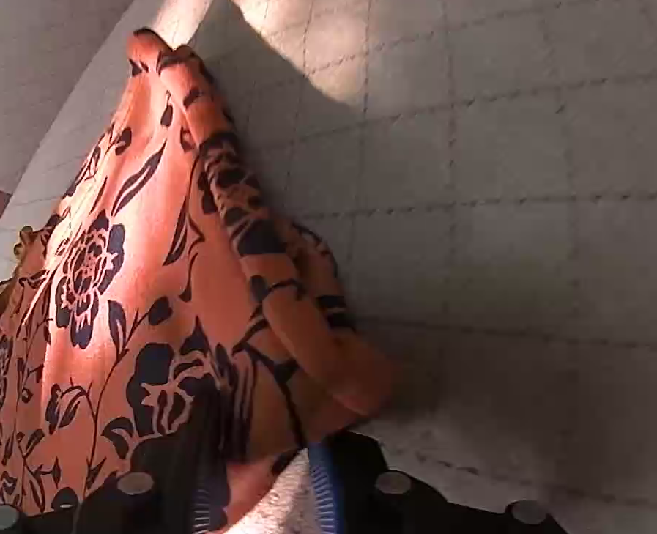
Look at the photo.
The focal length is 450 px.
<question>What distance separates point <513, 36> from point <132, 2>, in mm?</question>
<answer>It comes to 484 millimeters.</answer>
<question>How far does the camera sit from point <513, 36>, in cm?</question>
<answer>Around 12 centimeters.</answer>
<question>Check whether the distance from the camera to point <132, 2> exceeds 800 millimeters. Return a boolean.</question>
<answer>false</answer>
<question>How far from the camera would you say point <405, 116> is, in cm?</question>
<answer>It's about 14 centimeters away.</answer>
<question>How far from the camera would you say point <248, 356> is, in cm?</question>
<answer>Roughly 11 centimeters.</answer>
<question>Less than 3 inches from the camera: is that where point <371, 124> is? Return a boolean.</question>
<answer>false</answer>
